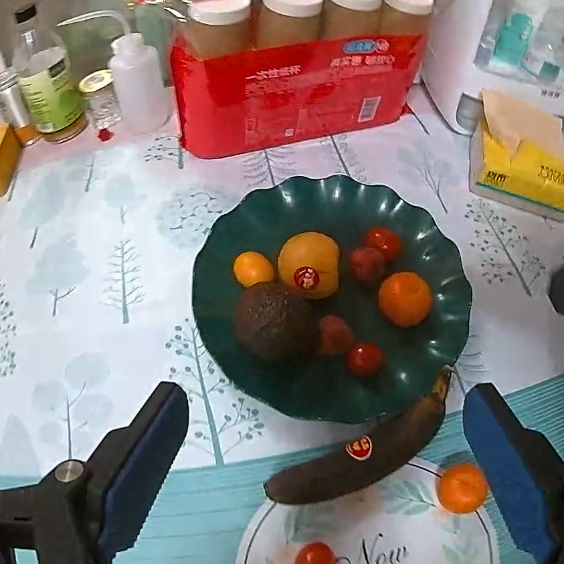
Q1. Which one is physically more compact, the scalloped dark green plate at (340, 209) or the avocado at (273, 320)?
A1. avocado

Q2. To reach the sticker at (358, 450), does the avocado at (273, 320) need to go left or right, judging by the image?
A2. right

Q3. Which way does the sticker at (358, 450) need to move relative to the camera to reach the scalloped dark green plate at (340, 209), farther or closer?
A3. farther

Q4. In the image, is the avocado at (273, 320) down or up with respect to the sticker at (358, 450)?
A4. up

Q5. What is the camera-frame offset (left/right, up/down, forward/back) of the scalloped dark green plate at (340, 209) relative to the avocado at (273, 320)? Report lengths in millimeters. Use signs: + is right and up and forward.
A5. (+52, +99, +120)

